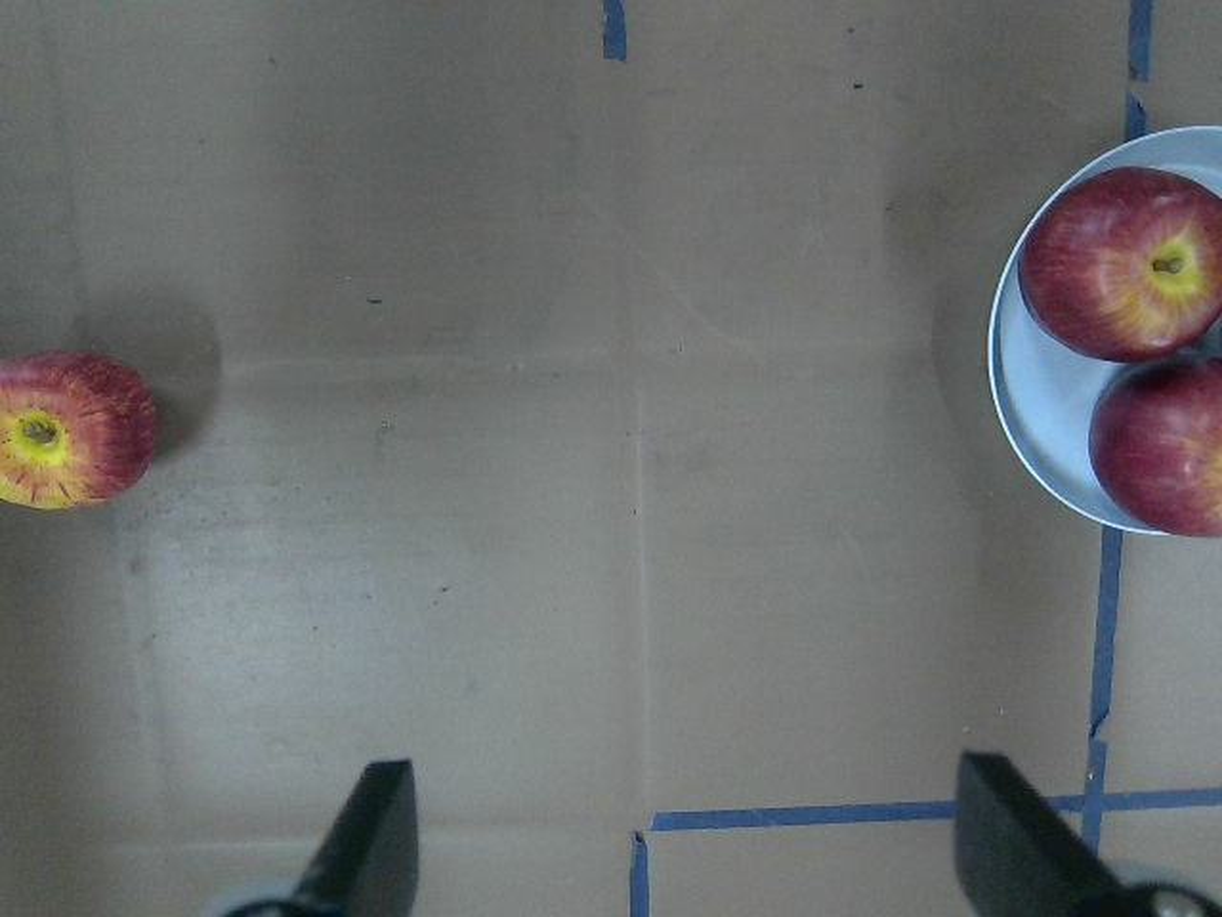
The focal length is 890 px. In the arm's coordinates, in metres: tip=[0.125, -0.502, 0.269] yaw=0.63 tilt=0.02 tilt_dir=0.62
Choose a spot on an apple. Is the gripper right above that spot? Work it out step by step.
Apple: at (79, 415)
Spot straight below the gripper: (633, 522)
Gap right in the picture ≈ -0.226 m
Gap up in the picture ≈ 0.061 m
Picture right, in the arm's axes = (cos(yaw), sin(yaw)) = (cos(0.63), sin(0.63)) = (0.808, 0.589)
Picture up, in the arm's axes = (-sin(yaw), cos(yaw)) = (-0.589, 0.808)
Move = gap right × picture right + gap up × picture up = -0.226 × (0.808, 0.589) + 0.061 × (-0.589, 0.808) = (-0.219, -0.084) m
Target = tip + move = (0.125, -0.502) + (-0.219, -0.084) = (-0.094, -0.586) m
Distance to move = √((-0.219)² + (-0.084)²) = 0.235 m
Lined up (within 0.02 m)? 0.235 ≥ 0.02, so no
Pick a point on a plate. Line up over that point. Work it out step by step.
Plate: at (1051, 386)
Spot straight below the gripper: (633, 522)
Gap right in the picture ≈ 0.197 m
Gap up in the picture ≈ 0.062 m
Picture right, in the arm's axes = (cos(yaw), sin(yaw)) = (cos(0.63), sin(0.63)) = (0.808, 0.589)
Picture up, in the arm's axes = (-sin(yaw), cos(yaw)) = (-0.589, 0.808)
Move = gap right × picture right + gap up × picture up = 0.197 × (0.808, 0.589) + 0.062 × (-0.589, 0.808) = (0.123, 0.166) m
Target = tip + move = (0.125, -0.502) + (0.123, 0.166) = (0.248, -0.336) m
Distance to move = √(0.123² + 0.166²) = 0.207 m
Already lined up (within 0.02 m)? 0.207 ≥ 0.02, so no
